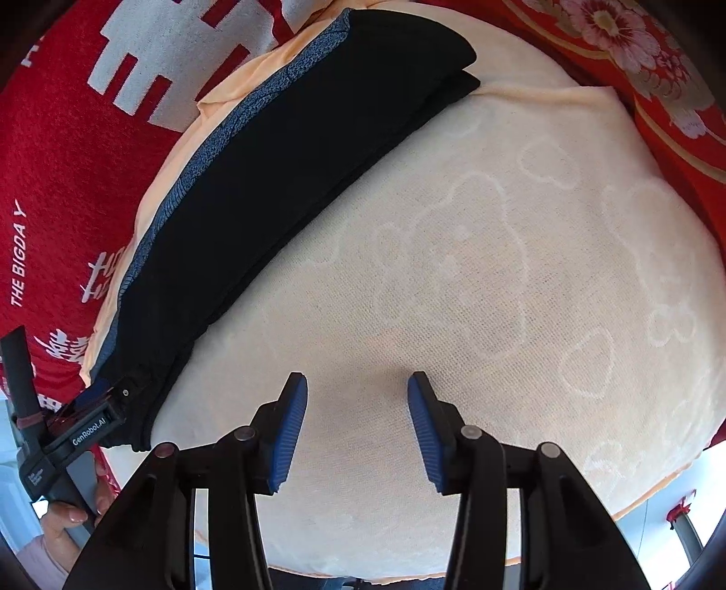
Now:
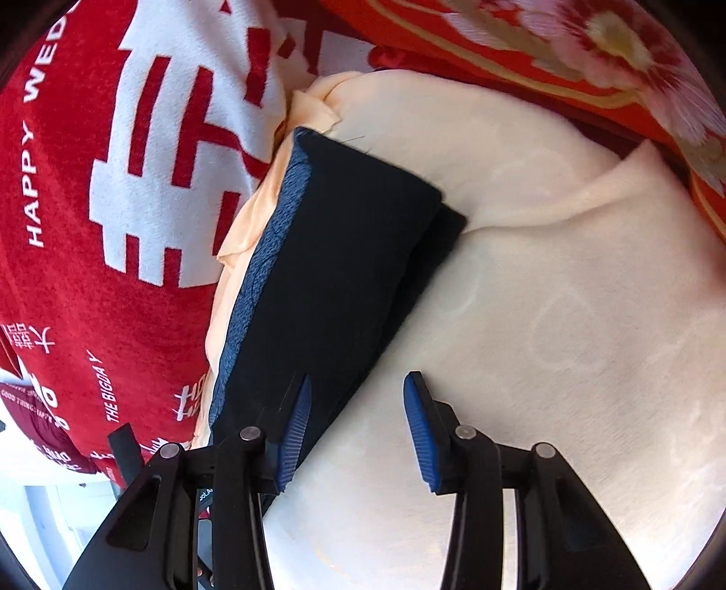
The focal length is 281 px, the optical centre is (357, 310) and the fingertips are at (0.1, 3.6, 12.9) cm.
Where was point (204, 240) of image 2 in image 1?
[196, 81]
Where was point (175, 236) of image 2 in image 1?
[174, 66]
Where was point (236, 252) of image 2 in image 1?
[221, 101]
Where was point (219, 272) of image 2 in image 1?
[191, 121]
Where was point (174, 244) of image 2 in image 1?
[168, 73]
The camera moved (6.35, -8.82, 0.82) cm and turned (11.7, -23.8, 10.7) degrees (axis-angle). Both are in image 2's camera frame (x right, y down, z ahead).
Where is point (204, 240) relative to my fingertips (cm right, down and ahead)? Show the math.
Same point in image 1: (196, 81)
Lens distortion: too large to triangulate
Estimated depth ≈ 26.8 cm
Right of the camera ≈ -16.8 cm
Down from the camera ≈ -7.7 cm
From the fingertips = (right, down, depth) − fingertips = (-16.8, -7.7, 26.8) − (0.1, 3.6, 12.9) = (-16.9, -11.3, 13.9) cm
Between the fingers? no
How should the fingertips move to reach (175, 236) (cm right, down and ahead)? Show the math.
Same point in image 1: (174, 66)
Lens distortion: too large to triangulate
Estimated depth ≈ 24.6 cm
Right of the camera ≈ -19.5 cm
Down from the camera ≈ -7.9 cm
From the fingertips = (right, down, depth) − fingertips = (-19.5, -7.9, 24.6) − (0.1, 3.6, 12.9) = (-19.6, -11.5, 11.7) cm
Between the fingers? no
